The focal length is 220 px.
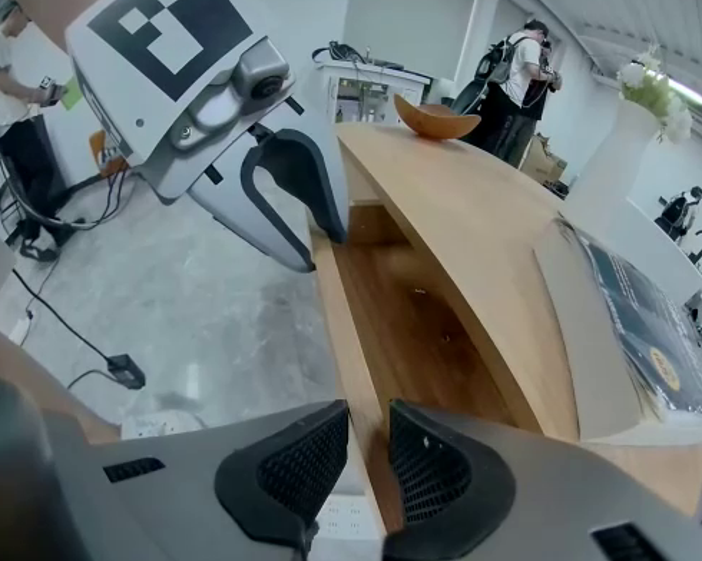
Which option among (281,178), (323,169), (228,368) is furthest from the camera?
(228,368)

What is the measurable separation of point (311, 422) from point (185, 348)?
0.655m

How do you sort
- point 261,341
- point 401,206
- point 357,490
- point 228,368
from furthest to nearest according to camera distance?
point 261,341, point 228,368, point 357,490, point 401,206

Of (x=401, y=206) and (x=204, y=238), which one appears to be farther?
(x=204, y=238)

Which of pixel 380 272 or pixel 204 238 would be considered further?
pixel 204 238

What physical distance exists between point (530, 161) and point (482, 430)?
12.352 ft

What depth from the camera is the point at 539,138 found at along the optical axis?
223.5cm

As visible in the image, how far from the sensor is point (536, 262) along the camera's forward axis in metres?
0.161

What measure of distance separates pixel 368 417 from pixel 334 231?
0.135 m

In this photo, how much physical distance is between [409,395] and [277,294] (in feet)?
1.973

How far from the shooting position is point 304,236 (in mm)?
916

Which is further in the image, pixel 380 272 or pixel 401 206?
pixel 380 272

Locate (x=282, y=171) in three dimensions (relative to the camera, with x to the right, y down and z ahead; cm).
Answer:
(-5.6, -9.0, 16.7)

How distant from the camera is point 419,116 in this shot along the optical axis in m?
0.453

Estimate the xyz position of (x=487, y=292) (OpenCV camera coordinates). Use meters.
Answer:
(0.091, 0.007, 0.128)

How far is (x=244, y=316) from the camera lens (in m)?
0.620

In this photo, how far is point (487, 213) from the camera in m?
0.216

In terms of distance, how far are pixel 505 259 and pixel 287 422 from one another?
191 millimetres

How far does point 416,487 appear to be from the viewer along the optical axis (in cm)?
6.8

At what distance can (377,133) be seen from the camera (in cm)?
46.6

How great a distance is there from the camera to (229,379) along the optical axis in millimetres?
486

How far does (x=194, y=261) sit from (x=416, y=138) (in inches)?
34.63

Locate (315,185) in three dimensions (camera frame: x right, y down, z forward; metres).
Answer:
(-0.027, -0.071, 0.156)
